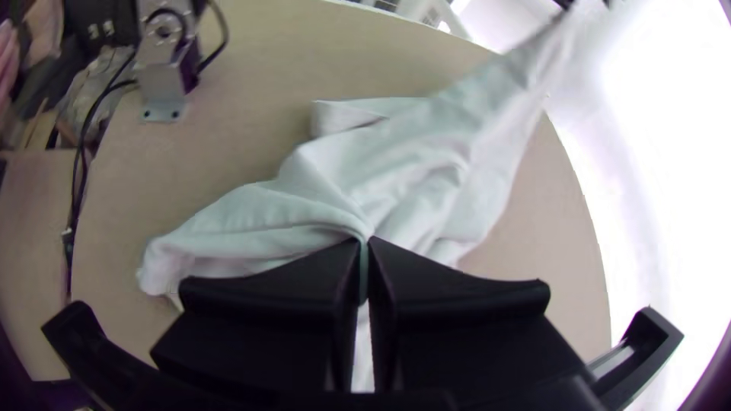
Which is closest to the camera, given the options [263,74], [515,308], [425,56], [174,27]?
[515,308]

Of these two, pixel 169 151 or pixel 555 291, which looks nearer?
pixel 169 151

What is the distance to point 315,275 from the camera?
56mm

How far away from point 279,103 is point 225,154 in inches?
3.31

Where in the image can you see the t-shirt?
[403,167]

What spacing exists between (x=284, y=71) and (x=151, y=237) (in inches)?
9.42

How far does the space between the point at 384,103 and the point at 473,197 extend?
129 millimetres

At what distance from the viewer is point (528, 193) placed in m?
0.33

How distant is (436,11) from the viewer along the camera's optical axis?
0.69 m

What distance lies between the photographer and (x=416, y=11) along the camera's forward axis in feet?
2.57

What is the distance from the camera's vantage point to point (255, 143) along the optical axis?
237mm

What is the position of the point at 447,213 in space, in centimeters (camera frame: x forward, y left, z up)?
(21.3, -6.9, -3.3)

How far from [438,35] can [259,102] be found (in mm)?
413

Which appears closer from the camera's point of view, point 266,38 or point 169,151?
point 169,151

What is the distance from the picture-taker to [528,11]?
20.73 inches

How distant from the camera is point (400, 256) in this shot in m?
0.07

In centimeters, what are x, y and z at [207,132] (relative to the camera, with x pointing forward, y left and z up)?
(22.5, 15.9, 4.3)

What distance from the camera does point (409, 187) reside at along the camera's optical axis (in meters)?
0.21
